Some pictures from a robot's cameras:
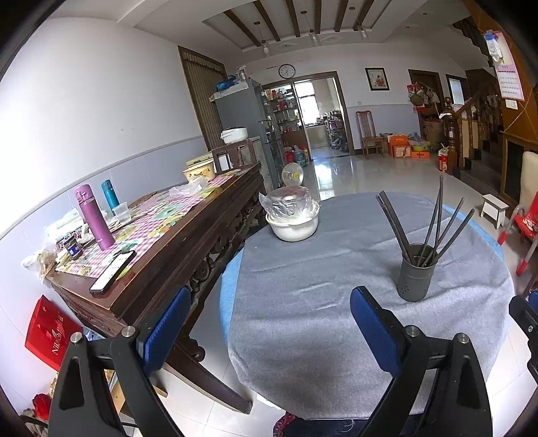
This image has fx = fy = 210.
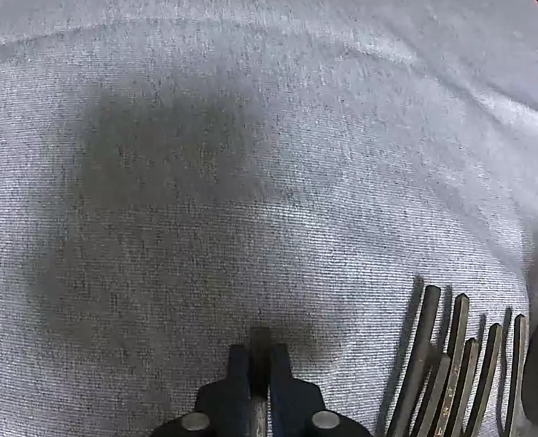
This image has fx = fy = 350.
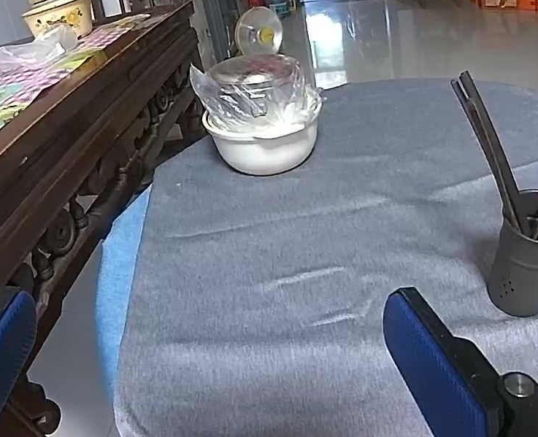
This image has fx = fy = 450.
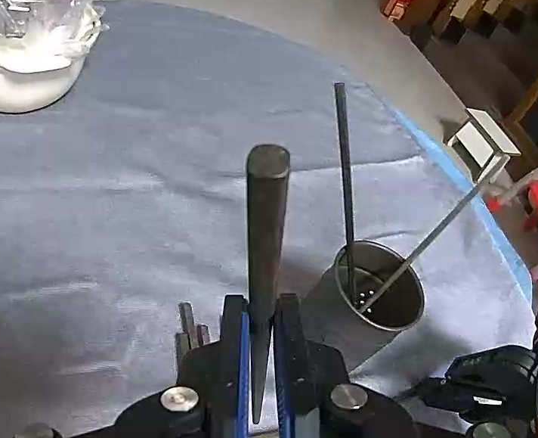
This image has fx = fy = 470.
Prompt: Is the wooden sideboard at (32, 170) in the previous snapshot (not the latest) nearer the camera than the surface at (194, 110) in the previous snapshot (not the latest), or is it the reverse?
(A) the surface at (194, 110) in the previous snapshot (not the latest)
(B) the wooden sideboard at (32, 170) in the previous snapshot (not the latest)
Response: B

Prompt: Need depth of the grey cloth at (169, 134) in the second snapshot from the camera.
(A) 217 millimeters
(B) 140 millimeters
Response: B

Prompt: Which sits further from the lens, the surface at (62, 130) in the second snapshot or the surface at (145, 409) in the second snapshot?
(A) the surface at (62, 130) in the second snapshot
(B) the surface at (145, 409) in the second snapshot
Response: A

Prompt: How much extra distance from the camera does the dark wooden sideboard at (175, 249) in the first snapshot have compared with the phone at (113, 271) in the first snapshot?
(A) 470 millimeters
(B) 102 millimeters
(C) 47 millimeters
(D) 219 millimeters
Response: B

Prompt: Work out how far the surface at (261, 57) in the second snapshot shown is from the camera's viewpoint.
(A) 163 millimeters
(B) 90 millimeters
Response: A

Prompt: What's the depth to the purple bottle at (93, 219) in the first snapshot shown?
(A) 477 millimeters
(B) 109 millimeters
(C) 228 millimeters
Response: A

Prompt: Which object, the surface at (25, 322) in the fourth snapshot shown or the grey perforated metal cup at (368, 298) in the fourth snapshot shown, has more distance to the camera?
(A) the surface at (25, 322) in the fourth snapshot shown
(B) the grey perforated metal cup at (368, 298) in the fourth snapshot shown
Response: B

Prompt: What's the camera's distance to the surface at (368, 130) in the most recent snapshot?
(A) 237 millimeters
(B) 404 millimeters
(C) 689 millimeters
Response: C

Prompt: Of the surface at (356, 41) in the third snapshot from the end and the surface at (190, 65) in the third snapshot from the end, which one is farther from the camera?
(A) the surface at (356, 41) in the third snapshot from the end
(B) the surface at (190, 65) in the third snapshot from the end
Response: A

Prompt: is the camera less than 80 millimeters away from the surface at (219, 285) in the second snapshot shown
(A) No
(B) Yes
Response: A

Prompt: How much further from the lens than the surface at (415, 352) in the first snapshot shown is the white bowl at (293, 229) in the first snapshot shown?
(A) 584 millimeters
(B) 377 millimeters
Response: A

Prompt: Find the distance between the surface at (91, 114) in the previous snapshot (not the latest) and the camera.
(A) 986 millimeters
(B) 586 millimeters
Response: B

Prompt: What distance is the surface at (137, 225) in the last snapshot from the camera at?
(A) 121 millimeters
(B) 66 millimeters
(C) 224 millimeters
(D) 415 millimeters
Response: D

